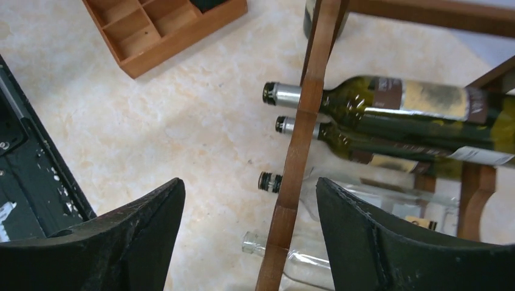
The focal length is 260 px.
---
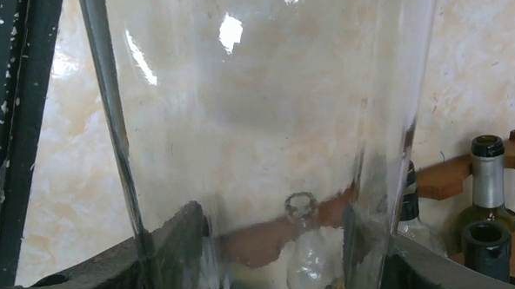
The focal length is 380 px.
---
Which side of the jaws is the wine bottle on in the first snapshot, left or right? Right
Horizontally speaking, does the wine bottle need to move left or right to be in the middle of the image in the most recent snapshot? Left
